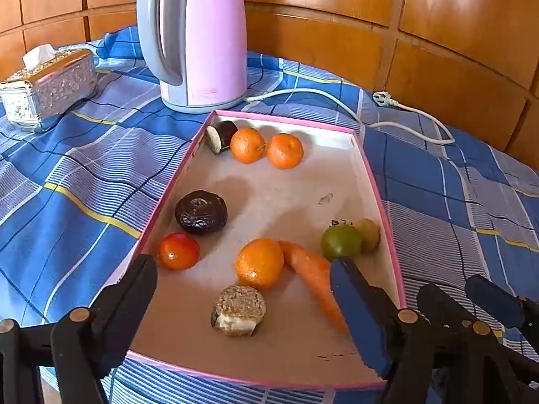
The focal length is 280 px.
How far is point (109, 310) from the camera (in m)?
0.07
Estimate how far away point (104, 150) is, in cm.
33.3
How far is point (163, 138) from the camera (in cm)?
35.0
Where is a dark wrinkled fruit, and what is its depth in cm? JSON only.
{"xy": [200, 212], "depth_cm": 22.0}
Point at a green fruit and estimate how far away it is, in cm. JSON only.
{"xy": [342, 242], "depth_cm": 20.1}
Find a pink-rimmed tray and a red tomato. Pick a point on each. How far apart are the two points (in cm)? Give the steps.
Pink-rimmed tray: at (282, 193), depth ≈ 27.9 cm
Red tomato: at (179, 251), depth ≈ 19.2 cm
Gap in the image plane ≈ 9.3 cm
Depth gap = 27.9 − 19.2 = 8.7 cm
Distance = √(gap in the image plane² + depth gap²) = √(9.3² + 8.7²) = 12.7 cm
